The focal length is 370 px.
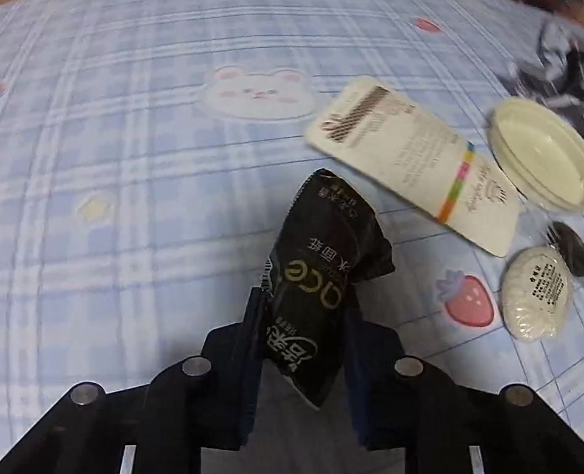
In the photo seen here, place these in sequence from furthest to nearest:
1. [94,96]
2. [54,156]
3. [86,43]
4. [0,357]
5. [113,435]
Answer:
1. [86,43]
2. [94,96]
3. [54,156]
4. [0,357]
5. [113,435]

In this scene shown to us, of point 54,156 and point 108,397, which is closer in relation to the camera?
point 108,397

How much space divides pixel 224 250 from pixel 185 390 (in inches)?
3.12

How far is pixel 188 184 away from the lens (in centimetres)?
16.0

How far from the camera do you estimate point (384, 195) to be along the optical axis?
16.9 centimetres

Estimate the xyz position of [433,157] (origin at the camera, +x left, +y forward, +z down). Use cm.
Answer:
(-6.8, 16.7, -3.8)

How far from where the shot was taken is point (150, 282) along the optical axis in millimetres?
136

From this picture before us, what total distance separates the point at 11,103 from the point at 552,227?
1.072ft

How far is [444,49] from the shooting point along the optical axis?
25.6cm

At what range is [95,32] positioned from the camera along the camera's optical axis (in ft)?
0.72

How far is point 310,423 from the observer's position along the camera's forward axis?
4.60 inches

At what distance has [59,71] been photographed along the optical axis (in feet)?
0.63

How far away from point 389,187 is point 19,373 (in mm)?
171

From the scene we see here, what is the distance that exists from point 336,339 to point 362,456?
0.05 metres

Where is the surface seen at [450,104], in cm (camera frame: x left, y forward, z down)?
(-10.3, 21.6, -8.4)

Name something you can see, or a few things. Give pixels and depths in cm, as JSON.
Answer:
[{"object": "cream plastic lid", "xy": [546, 155], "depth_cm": 20.2}, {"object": "small round white packet", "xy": [537, 295], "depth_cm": 13.5}, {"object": "white printed card", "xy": [415, 164], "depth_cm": 16.3}, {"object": "blue checked cloth", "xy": [60, 161], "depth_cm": 15.8}, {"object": "black tissue packet", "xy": [321, 258], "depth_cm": 11.2}]

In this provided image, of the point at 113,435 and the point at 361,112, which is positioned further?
the point at 361,112

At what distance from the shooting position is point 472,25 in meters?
0.30
